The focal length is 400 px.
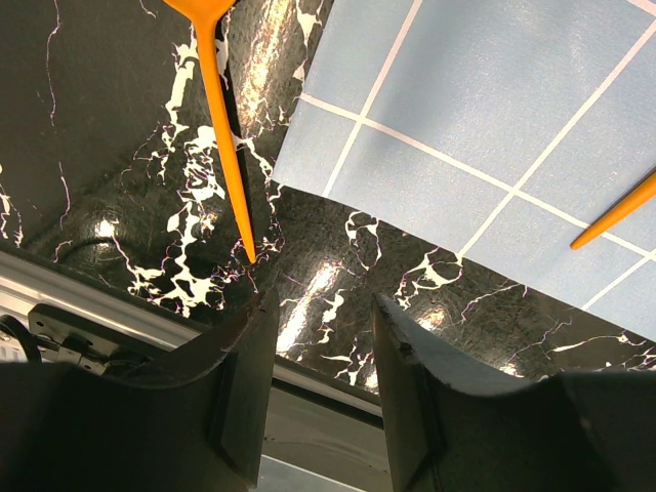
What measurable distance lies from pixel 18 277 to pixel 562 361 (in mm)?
397

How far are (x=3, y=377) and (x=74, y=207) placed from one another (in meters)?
0.255

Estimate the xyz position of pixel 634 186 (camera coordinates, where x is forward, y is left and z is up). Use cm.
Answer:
(18.3, -14.1, 3.0)

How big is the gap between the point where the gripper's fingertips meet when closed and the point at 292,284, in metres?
0.112

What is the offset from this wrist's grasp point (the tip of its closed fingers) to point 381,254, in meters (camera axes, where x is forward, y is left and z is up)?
(0.084, -0.032, 0.016)

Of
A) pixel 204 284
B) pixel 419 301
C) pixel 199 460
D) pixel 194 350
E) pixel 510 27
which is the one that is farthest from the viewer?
pixel 204 284

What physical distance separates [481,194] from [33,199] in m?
0.267

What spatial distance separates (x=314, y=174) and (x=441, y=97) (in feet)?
0.227

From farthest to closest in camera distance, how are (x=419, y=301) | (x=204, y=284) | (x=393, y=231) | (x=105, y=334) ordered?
(x=105, y=334) → (x=204, y=284) → (x=419, y=301) → (x=393, y=231)

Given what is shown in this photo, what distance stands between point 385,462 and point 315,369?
0.488ft

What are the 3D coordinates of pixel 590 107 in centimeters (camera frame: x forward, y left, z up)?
(16.6, -11.0, 6.0)

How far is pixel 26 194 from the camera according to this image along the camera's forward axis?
0.811 feet

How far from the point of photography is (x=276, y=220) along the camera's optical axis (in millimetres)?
229

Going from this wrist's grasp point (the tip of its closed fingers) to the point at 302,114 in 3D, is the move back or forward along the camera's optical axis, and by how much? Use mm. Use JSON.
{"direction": "forward", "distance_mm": 33}

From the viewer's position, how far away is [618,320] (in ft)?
0.766

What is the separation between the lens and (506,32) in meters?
0.154

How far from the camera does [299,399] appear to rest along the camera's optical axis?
1.126ft

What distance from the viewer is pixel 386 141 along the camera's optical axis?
0.619 feet

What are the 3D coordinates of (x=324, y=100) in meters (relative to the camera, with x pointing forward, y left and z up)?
(0.178, 0.002, 0.066)

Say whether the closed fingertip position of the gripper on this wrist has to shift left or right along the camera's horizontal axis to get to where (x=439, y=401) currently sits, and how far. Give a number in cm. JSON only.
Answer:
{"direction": "right", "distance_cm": 2.0}

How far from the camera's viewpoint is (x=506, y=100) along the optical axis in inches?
6.67

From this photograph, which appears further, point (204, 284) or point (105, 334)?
point (105, 334)

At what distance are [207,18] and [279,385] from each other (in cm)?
27.5

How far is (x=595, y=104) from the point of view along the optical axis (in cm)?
16.5

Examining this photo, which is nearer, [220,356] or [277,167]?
[220,356]

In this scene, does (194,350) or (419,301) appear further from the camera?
(419,301)

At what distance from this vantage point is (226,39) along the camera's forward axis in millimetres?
173
